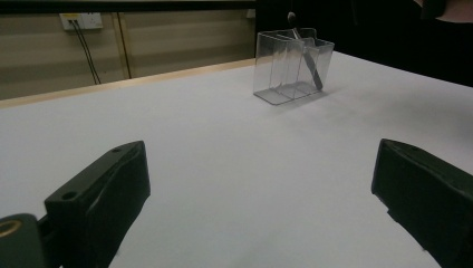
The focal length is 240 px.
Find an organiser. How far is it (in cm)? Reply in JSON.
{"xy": [279, 73], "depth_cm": 36.0}
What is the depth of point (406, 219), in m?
0.078
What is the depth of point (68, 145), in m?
0.274
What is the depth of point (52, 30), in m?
1.128
